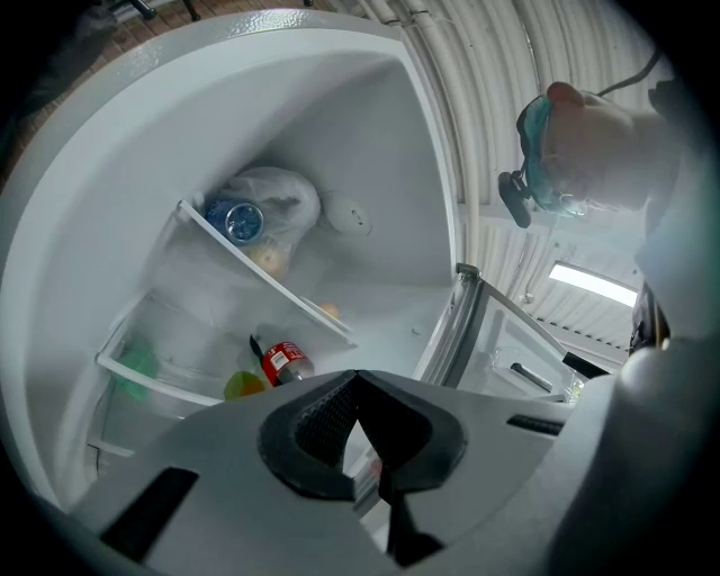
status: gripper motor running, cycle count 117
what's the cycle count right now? the cycle count is 117.
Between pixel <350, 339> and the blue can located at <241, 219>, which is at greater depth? pixel <350, 339>
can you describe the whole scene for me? a fisheye view looks past a gripper with black fingertips into an open white fridge. inside are a blue can, a bottle with a red label, something in clear plastic and a few other items. on the right there's a person with something teal on their head or face, under a corrugated ceiling with a bright light.
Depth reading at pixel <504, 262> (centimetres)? 173.7 centimeters
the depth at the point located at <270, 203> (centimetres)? 25.3 centimeters
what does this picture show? a gripper reaches toward an open white fridge with a few items on its shelves, while a person stands off to the right.
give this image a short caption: gripper in front of an open fridge
